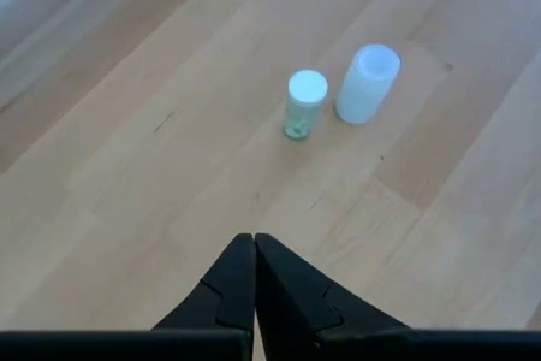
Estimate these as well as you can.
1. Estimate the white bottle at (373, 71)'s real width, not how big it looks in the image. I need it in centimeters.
Approximately 3.2 centimetres.
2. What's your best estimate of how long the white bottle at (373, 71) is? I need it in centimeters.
Around 6.4 centimetres, longest side.
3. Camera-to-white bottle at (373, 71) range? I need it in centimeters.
27.1 centimetres, roughly.
